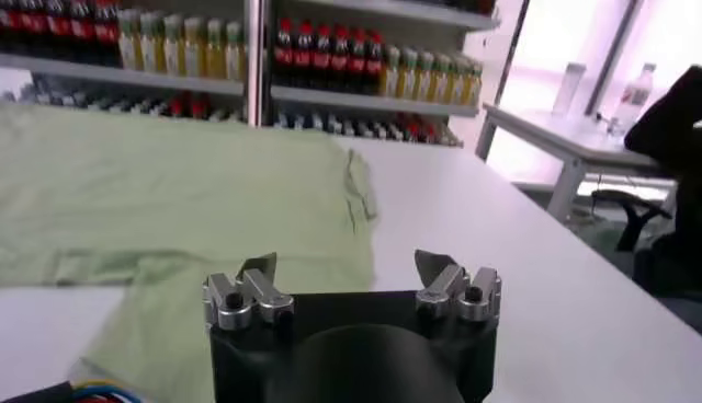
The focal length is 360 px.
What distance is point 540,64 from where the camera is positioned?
2.179 m

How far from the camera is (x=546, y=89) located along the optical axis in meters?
2.267

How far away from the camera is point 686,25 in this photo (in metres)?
2.161

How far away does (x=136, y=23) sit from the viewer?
1.073 meters

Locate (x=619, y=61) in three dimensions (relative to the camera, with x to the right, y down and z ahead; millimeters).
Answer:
(1629, -888, 2223)

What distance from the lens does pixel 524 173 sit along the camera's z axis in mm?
2567

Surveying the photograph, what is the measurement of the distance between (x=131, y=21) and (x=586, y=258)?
1.284 m

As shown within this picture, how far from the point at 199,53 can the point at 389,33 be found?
2.262 ft

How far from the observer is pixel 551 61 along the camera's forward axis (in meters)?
2.184

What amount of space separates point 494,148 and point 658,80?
1.110m

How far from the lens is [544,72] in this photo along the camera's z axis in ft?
7.240

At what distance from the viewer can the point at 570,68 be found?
1367 millimetres

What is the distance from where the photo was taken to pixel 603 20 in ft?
6.850

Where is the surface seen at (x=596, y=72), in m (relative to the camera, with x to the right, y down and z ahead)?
(1.510, -0.833, 2.257)

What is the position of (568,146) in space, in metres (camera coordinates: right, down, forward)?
(0.595, -0.166, 1.006)
